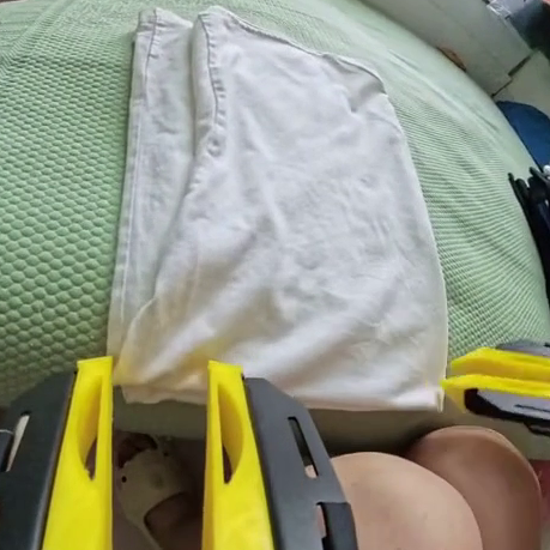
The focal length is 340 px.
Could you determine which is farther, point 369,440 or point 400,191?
point 400,191

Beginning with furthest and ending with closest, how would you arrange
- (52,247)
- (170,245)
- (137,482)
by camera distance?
(137,482) → (170,245) → (52,247)

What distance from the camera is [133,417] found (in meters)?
0.204

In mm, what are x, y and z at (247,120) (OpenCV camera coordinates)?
(-16, -137, 297)

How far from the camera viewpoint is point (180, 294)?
0.672ft

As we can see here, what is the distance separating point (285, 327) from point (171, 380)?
8.8cm

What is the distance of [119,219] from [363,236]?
20.7cm

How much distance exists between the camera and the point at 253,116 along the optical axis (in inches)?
11.93

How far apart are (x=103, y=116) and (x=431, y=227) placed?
0.343 meters

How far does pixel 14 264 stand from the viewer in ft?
0.532

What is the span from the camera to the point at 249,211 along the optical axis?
0.258 metres

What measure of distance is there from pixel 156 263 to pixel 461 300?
1.051ft

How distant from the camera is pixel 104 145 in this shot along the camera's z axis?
23.1 cm

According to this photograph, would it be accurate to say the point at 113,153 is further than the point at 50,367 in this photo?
Yes

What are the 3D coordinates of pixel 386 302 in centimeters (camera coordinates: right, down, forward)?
(9.7, 1.9, 29.7)

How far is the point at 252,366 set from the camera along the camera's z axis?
0.701 feet

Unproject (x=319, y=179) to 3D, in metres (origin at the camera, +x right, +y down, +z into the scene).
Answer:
(0.042, -0.086, 0.314)

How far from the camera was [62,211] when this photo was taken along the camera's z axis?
0.190 meters

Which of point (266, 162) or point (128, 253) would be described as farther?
point (266, 162)

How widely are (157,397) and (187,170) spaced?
0.161 m

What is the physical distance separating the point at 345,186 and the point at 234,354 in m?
0.202

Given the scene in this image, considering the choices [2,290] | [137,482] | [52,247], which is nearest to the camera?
[2,290]

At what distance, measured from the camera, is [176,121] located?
25.6 centimetres
